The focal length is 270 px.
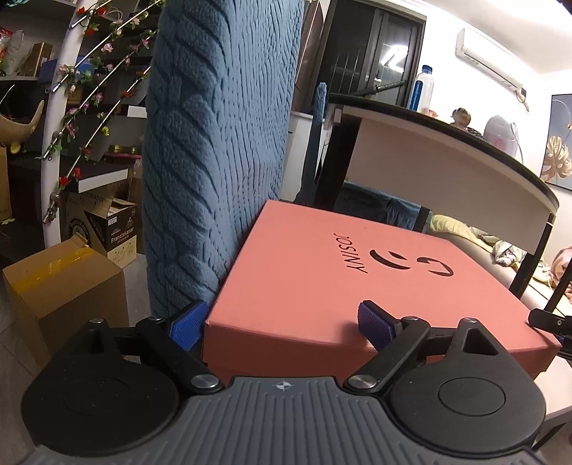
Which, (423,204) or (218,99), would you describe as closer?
(218,99)

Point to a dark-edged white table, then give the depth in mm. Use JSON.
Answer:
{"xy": [447, 154], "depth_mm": 496}

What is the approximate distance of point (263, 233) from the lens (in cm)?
25.8

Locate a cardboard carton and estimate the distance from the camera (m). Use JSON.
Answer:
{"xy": [67, 293], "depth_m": 0.396}

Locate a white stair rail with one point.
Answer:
(57, 117)

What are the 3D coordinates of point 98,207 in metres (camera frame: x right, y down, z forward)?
(-0.662, -0.115, 0.786)

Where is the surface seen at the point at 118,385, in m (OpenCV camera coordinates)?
(-0.042, 0.037, 0.050)

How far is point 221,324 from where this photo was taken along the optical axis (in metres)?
0.126

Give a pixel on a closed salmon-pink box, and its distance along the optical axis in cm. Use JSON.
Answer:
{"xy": [343, 272], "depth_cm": 21.0}

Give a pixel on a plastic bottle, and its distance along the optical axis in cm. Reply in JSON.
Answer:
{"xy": [424, 88], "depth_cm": 58.4}

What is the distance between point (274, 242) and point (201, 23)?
185mm

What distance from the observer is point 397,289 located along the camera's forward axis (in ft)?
0.652

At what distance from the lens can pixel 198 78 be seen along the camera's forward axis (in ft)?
0.340

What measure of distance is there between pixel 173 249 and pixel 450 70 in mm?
2799

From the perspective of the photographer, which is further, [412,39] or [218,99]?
[412,39]

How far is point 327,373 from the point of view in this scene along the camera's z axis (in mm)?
131

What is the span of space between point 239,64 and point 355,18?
2.653 meters

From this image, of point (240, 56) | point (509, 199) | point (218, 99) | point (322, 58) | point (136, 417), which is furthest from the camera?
point (322, 58)

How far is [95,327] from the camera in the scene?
0.079m

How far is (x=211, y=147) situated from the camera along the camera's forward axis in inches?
4.90

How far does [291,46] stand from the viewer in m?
0.336

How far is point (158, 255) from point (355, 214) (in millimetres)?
1129
